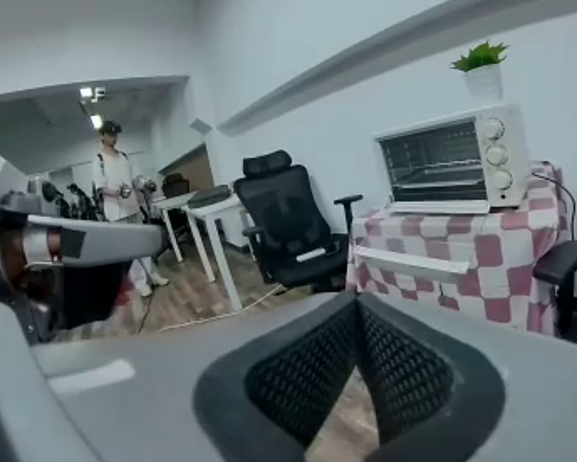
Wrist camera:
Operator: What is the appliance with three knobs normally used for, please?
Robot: Baking, toasting or heating food
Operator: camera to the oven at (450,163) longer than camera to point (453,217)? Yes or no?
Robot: Yes
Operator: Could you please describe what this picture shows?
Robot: A robot's gripper camera looks out over a room with office chairs, white tables, a toaster oven on a checked cloth with a potted plant on top, and a person wearing a headset in the background.
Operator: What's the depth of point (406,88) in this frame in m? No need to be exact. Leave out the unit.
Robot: 1.02
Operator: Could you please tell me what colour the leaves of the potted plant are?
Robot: Green
